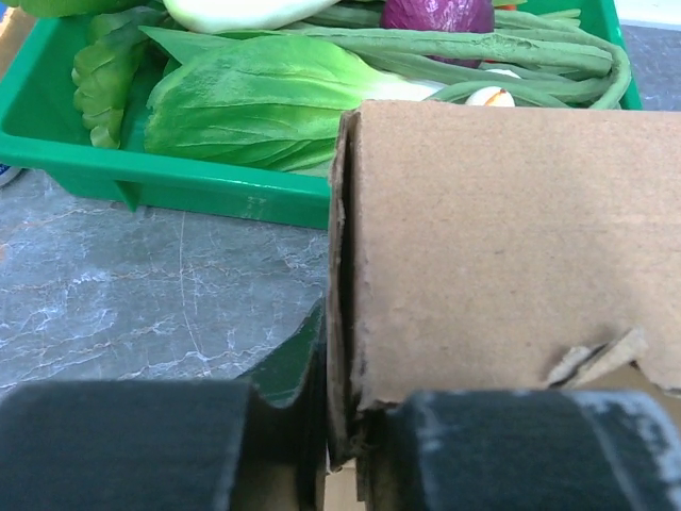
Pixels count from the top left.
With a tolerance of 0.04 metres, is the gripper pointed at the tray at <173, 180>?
no
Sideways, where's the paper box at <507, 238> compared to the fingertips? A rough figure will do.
0.03 metres to the right
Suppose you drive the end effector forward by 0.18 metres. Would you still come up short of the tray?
no
